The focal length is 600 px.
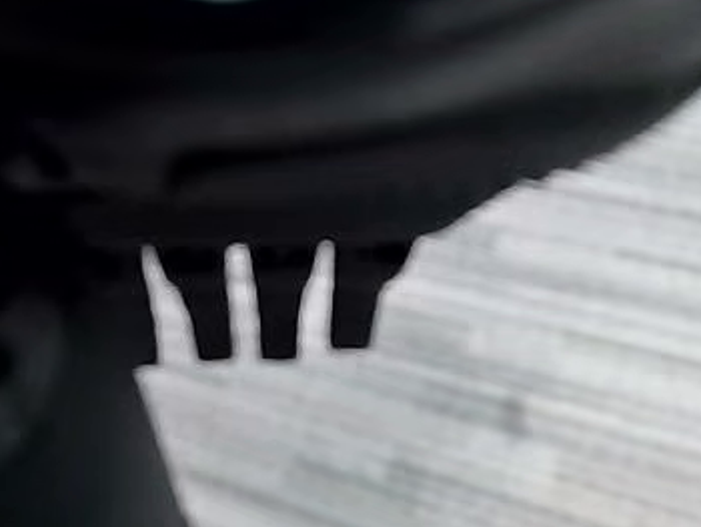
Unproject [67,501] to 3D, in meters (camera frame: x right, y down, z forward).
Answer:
(-0.035, 0.029, 0.068)

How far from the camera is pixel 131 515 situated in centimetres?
7.7

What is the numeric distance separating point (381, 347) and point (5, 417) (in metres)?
0.546

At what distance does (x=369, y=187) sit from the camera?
0.218 feet

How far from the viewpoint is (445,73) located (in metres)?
0.057

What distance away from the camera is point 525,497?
1.727 feet

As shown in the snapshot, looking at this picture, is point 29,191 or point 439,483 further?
point 439,483

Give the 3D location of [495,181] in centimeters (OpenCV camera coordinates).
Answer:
(1.5, -0.8, 6.8)

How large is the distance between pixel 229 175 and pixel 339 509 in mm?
523

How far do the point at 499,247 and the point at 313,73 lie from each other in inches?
23.69

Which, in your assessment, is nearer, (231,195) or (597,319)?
(231,195)

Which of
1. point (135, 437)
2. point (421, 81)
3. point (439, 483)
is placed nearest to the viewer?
point (421, 81)

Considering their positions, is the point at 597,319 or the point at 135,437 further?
the point at 597,319

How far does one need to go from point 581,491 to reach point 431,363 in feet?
0.555

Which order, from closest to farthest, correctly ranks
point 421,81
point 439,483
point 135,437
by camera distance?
1. point 421,81
2. point 135,437
3. point 439,483

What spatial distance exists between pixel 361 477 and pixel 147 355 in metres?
0.497

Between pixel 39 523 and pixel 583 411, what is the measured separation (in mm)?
558

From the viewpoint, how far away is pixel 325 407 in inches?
22.60

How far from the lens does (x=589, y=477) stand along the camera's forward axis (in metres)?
0.530

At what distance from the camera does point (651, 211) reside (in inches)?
25.17

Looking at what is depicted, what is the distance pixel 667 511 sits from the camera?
1.688 feet

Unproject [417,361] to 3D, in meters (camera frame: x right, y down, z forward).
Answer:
(0.064, 0.095, 0.589)

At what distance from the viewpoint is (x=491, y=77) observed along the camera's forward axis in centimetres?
5.8
